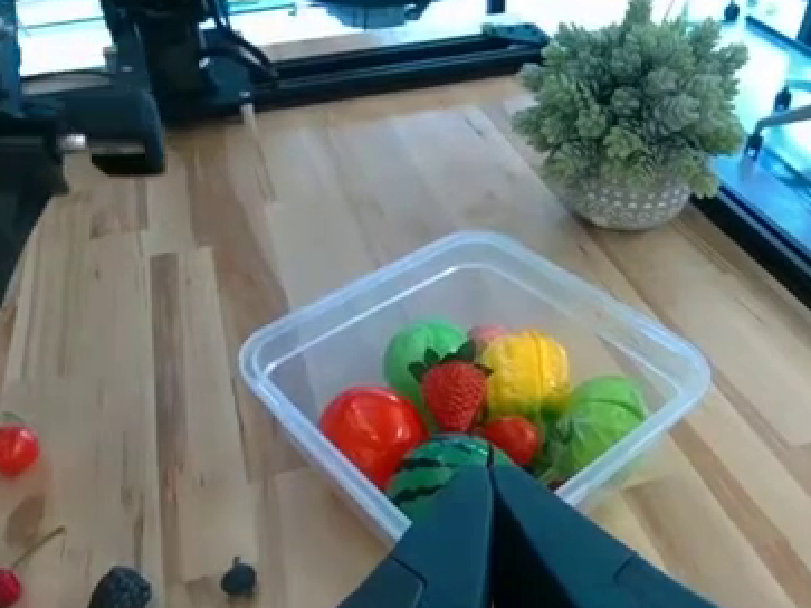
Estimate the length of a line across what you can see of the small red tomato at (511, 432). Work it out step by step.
Real size ~ 2.5 cm
Endpoints: (495, 418), (535, 453)
Size in the image = sqrt((535 - 495)**2 + (453 - 418)**2) = 53 px
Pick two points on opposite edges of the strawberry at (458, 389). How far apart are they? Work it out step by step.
Real size ~ 3.7 cm
Endpoints: (443, 356), (473, 423)
Size in the image = sqrt((473 - 443)**2 + (423 - 356)**2) = 73 px
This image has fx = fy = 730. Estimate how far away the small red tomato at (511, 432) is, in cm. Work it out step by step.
Distance from the camera = focal length * real size / size in the image = 730 * 2.5 / 53 = 34.4 cm
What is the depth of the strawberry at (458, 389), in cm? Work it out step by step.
Distance from the camera = focal length * real size / size in the image = 730 * 3.7 / 73 = 37.0 cm
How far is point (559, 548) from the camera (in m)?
0.077
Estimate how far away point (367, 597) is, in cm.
6.7
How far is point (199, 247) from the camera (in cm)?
53.4
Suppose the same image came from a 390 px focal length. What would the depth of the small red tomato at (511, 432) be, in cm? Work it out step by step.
Distance from the camera = focal length * real size / size in the image = 390 * 2.5 / 53 = 18.4 cm
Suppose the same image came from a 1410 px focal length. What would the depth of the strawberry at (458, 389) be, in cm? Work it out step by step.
Distance from the camera = focal length * real size / size in the image = 1410 * 3.7 / 73 = 71.5 cm
